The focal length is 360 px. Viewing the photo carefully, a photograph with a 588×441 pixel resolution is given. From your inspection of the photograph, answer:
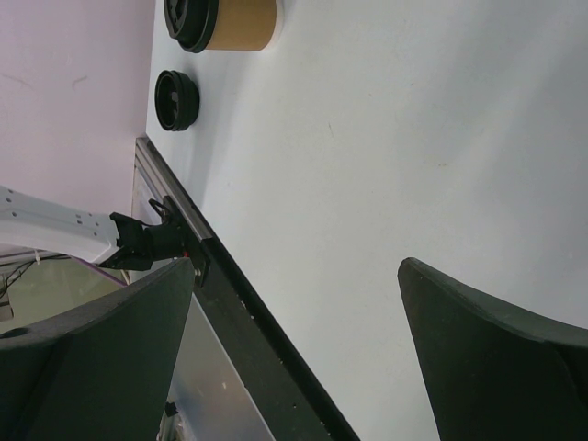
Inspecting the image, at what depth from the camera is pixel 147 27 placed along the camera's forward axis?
2.277 ft

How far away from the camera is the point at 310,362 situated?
42.2 cm

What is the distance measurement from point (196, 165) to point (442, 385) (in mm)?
550

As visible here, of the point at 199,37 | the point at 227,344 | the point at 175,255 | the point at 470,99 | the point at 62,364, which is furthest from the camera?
the point at 175,255

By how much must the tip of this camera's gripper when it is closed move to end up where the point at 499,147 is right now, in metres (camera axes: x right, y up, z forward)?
(0.132, 0.066, 0.083)

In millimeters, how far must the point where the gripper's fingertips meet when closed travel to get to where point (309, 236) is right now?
244

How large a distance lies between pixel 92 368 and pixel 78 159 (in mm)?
839

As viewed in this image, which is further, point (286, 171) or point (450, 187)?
point (286, 171)

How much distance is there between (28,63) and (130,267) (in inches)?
16.15

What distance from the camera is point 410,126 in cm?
28.1

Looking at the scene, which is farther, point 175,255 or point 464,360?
point 175,255

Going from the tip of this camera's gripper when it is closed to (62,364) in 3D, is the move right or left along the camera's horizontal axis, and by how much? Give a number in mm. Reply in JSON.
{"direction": "left", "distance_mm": 44}

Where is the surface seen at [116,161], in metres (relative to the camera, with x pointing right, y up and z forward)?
(-0.422, 0.142, 0.827)

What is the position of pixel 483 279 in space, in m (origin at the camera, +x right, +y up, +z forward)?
(0.131, -0.040, 0.252)

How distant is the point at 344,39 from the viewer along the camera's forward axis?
0.32m

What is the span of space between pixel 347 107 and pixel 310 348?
271 millimetres

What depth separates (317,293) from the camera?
39.6cm

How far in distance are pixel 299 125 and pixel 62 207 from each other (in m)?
0.35

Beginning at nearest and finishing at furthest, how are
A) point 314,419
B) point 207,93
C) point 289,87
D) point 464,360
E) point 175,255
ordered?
1. point 464,360
2. point 289,87
3. point 314,419
4. point 207,93
5. point 175,255

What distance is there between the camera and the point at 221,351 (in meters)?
0.61

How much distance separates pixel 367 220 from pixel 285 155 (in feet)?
0.44

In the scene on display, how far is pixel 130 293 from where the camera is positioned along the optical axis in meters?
0.10

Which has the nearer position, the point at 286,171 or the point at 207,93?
the point at 286,171

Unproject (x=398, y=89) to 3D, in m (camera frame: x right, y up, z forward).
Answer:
(0.080, 0.106, 0.285)

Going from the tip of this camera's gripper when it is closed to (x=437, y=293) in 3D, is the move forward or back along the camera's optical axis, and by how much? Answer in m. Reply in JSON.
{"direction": "back", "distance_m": 0.040}

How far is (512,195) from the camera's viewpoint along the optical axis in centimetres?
23.0

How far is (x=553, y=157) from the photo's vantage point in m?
0.21
